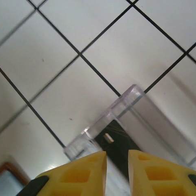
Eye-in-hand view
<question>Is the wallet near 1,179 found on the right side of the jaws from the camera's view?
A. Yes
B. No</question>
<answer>B</answer>
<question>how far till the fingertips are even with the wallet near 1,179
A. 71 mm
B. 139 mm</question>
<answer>A</answer>
